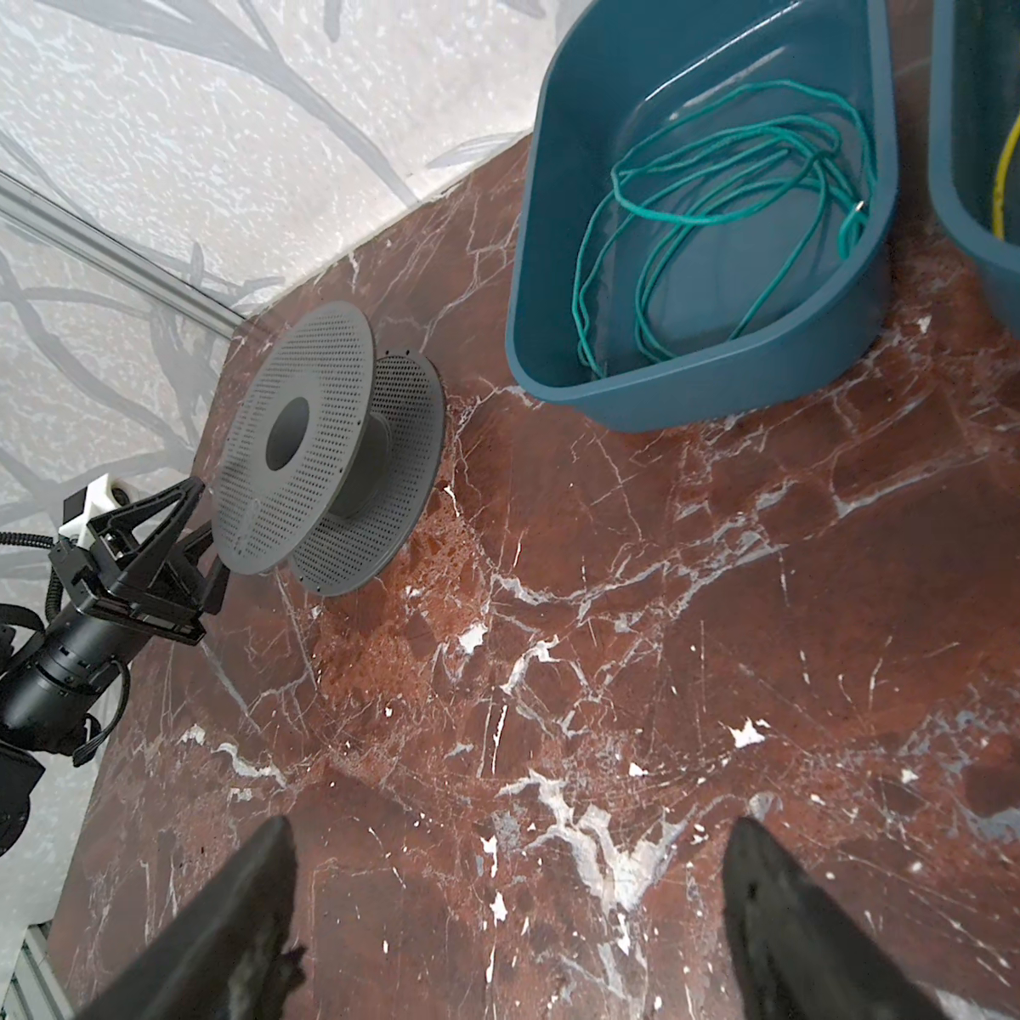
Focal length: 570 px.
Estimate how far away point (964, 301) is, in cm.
21.9
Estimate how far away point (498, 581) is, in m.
0.333
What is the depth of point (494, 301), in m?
0.419
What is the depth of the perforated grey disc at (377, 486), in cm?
41.3
